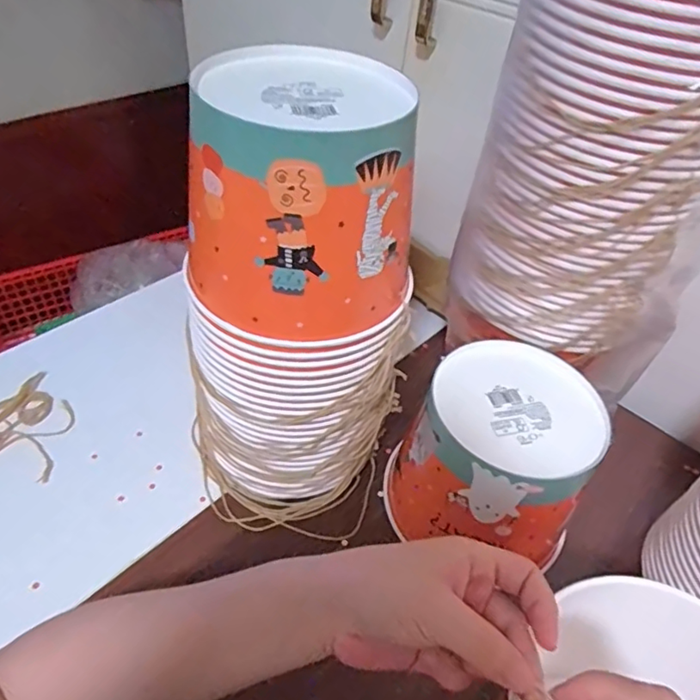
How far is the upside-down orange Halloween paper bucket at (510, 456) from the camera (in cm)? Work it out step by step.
Edge pixels: (507, 341), (412, 540)
True size ≈ 18.0 cm
Size in the image = √((507 - 412)² + (540 - 341)²) = 221 px
Focal length ≈ 550 px
Depth = focal length · true size / size in the image = 550 · 18.0 / 221 = 44.8 cm
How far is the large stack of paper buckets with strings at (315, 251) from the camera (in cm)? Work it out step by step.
Edge pixels: (306, 45), (291, 511)
True size ≈ 34.2 cm
Size in the image = √((306 - 291)² + (511 - 45)²) = 466 px
Depth = focal length · true size / size in the image = 550 · 34.2 / 466 = 40.4 cm
